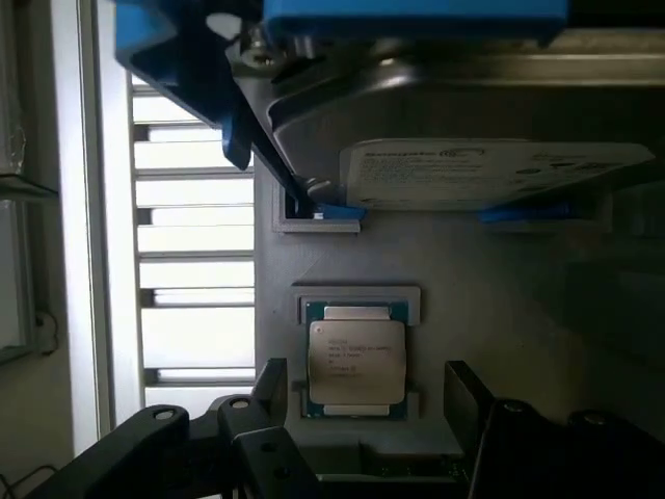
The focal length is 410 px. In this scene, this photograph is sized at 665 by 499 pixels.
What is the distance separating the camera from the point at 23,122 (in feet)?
3.12

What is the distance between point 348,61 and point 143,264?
0.18 metres

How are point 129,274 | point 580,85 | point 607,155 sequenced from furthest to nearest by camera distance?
point 129,274 → point 607,155 → point 580,85

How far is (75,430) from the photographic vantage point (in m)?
0.20

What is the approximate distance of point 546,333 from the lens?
0.618 ft

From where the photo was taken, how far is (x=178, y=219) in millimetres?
199

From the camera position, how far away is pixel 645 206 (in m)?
0.18

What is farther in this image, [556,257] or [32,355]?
[32,355]

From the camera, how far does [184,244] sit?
0.655ft

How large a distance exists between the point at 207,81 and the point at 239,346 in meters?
0.17

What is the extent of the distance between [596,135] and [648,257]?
6.25 inches

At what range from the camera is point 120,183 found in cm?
19.8

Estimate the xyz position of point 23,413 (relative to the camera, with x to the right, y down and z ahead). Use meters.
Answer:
(-0.809, 0.417, 1.062)

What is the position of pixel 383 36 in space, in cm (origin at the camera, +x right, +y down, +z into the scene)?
(0.5, -1.9, 3.6)

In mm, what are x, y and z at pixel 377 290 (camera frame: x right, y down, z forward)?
(20, 16, 180)

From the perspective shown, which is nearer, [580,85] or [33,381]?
[580,85]

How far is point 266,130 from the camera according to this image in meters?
0.07

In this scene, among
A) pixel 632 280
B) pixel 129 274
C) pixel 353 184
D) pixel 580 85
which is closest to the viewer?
pixel 580 85

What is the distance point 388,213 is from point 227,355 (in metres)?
0.10

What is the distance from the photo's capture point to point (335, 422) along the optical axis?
0.628ft

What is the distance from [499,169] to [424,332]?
4.43 inches

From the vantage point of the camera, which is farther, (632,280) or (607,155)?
(632,280)

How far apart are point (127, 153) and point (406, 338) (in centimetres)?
16.0
